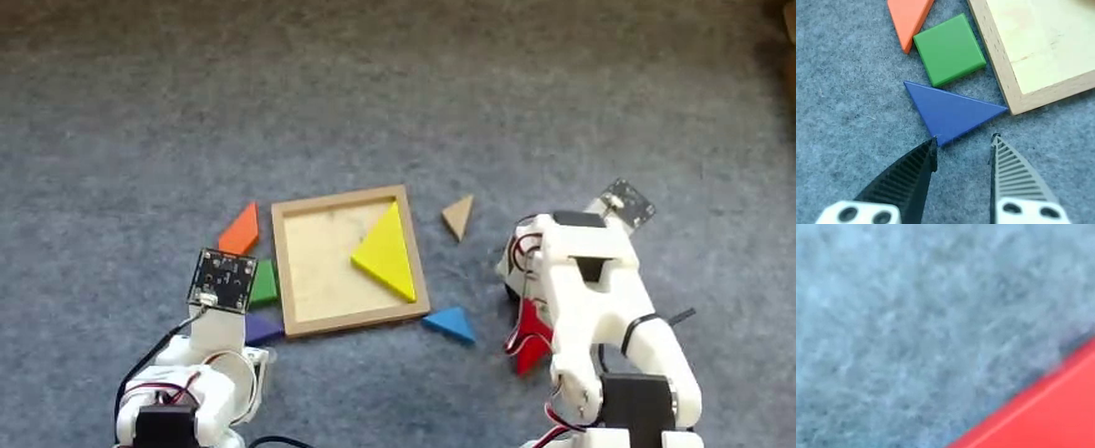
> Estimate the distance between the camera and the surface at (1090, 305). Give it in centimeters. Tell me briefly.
The scene depth at the surface at (1090, 305) is 9.6 centimetres.
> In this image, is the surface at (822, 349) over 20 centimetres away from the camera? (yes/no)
No
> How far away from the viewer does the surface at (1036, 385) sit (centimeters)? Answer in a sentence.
In this image, the depth of the surface at (1036, 385) is roughly 9.9 centimetres.
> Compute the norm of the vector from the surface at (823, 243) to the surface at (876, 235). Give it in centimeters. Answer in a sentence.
distance from the surface at (823, 243) to the surface at (876, 235) is roughly 1.2 centimetres
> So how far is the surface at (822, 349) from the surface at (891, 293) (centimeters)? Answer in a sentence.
The distance from the surface at (822, 349) to the surface at (891, 293) is 2.2 centimetres.
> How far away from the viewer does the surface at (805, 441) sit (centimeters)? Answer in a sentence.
The distance between the camera and the surface at (805, 441) comes out to 11.2 centimetres.
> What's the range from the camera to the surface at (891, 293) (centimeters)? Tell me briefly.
The scene depth at the surface at (891, 293) is 9.9 centimetres.
